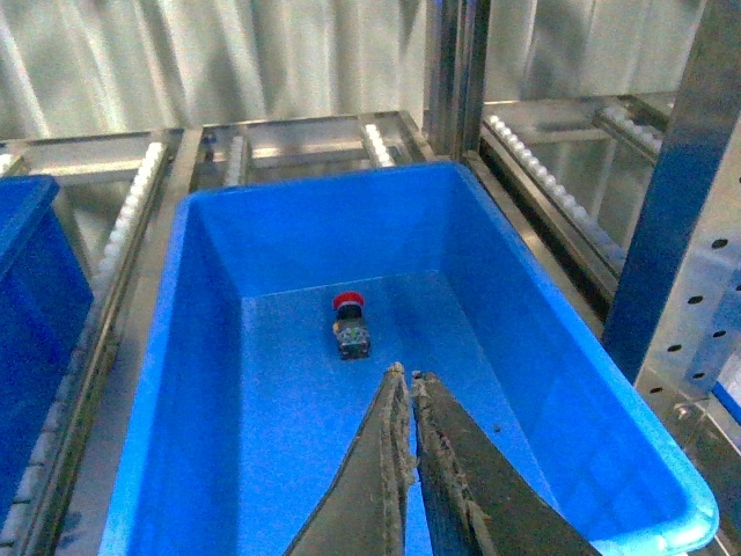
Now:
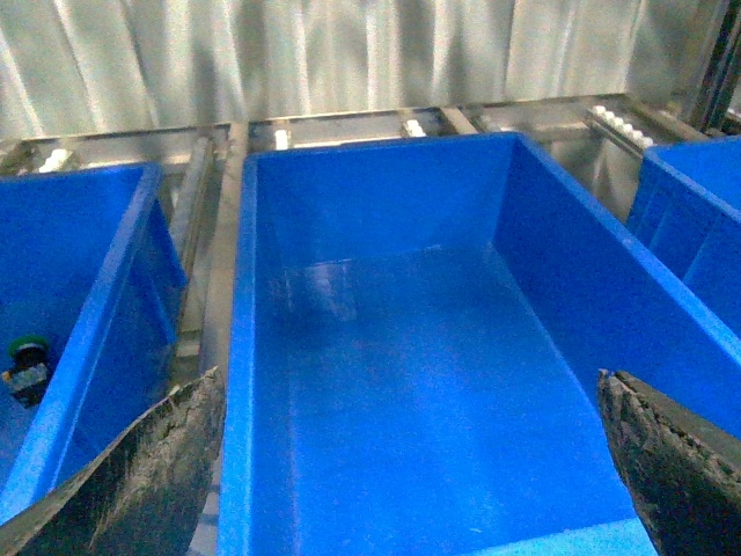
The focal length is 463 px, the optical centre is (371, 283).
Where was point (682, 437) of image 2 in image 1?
on the gripper
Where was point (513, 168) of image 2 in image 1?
hidden
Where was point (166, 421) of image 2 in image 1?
on the gripper
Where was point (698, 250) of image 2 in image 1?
hidden
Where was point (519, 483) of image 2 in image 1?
hidden
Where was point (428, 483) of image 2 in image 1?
hidden
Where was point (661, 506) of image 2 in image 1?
on the gripper
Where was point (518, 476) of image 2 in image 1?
hidden
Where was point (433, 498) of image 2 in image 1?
hidden
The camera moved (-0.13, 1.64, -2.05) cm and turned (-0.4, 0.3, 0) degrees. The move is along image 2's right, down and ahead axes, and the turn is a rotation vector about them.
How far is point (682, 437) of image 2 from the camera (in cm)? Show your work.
Same point in image 1: it moves with the camera, so can't triangulate
Estimated depth ≈ 7.6 cm
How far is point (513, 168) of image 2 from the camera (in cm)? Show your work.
Same point in image 1: hidden, so can't triangulate
Estimated depth ≈ 63.6 cm
